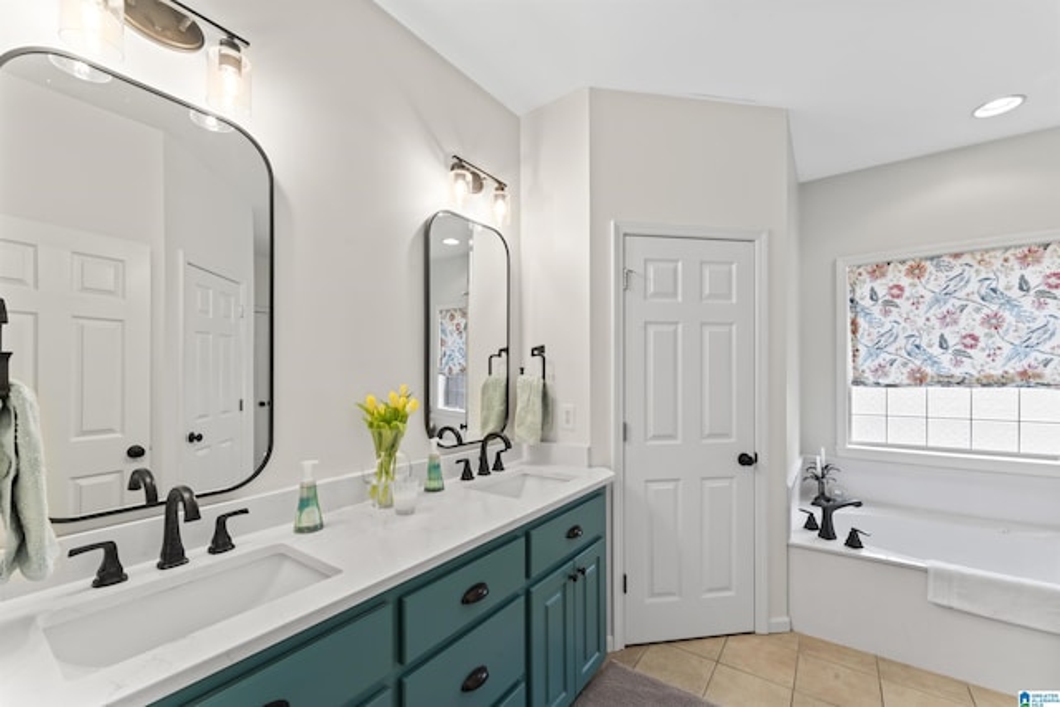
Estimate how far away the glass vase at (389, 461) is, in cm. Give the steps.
Edges: (387, 426), (387, 508)
True size ≈ 28.2 cm
Apparent size = 508 − 426 = 82 px
Focal length ≈ 460 px
Depth = focal length × true size / apparent size = 460 × 28.2 / 82 = 158.2 cm
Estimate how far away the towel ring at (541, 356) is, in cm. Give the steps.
Edges: (541, 344), (544, 381)
True size ≈ 19.7 cm
Apparent size = √((544 − 541)² + (381 − 344)²) = 37 px
Depth = focal length × true size / apparent size = 460 × 19.7 / 37 = 244.9 cm
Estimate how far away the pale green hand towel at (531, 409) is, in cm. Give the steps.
Edges: (533, 374), (530, 445)
True size ≈ 36.0 cm
Apparent size = √((533 − 530)² + (445 − 374)²) = 71 px
Depth = focal length × true size / apparent size = 460 × 36.0 / 71 = 233.2 cm
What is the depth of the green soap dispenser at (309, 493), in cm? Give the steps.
Edges: (308, 460), (308, 533)
True size ≈ 21.6 cm
Apparent size = 533 − 460 = 73 px
Depth = focal length × true size / apparent size = 460 × 21.6 / 73 = 136.1 cm
